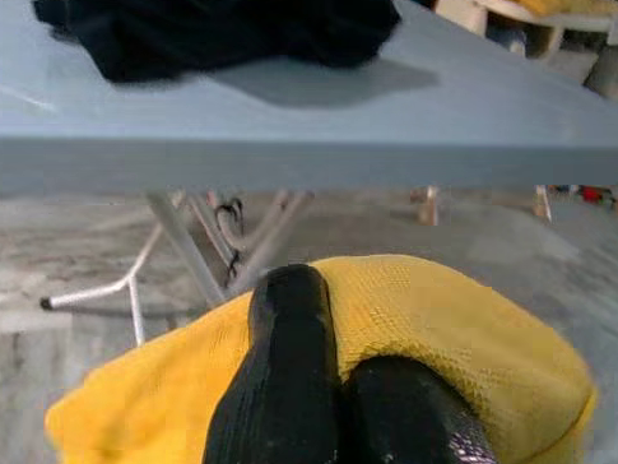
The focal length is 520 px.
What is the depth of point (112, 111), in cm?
32.2
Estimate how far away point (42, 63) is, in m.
0.36
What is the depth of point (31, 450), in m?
0.92
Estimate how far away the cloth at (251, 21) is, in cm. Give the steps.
True size ≈ 29.6 cm
Edges: (41, 21), (396, 21)
Size in the image = 396 − 41 = 355 px
Distance = focal length × true size ÷ size in the image = 520 × 29.6 ÷ 355 = 43.4 cm
